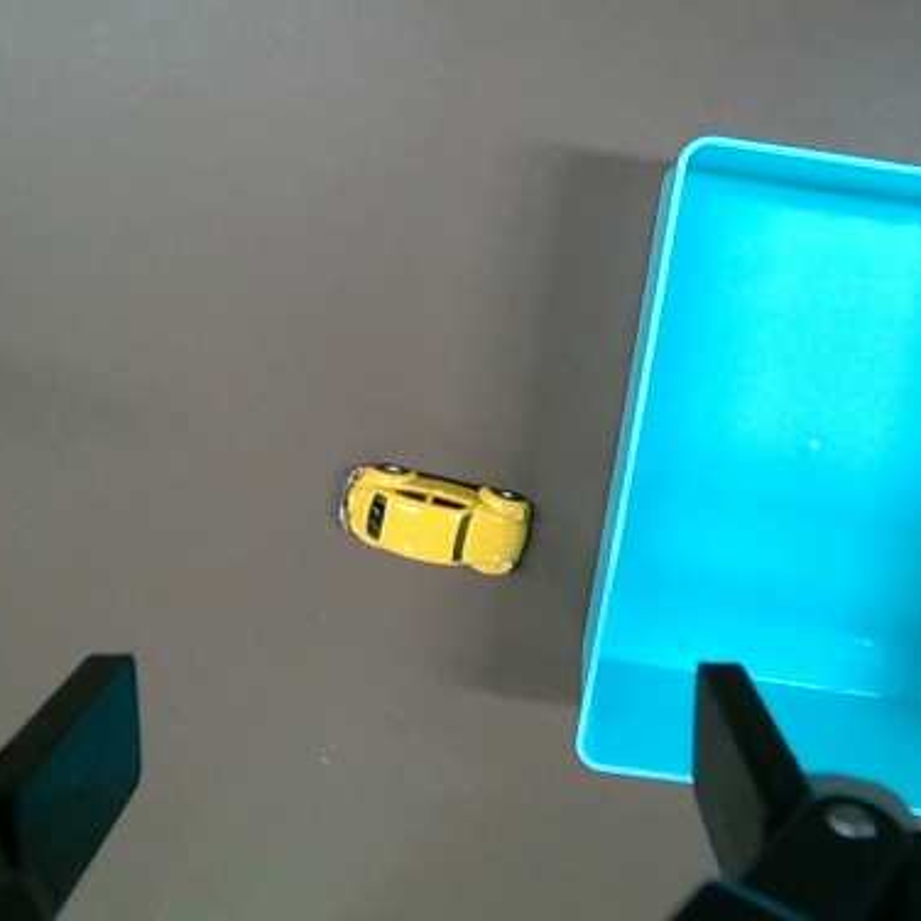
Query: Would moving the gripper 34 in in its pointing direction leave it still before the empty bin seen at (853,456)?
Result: no
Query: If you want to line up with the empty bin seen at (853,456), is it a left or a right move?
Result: right
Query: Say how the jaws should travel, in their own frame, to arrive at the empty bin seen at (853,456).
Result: right 9.0 in, down 2.2 in, forward 15.1 in
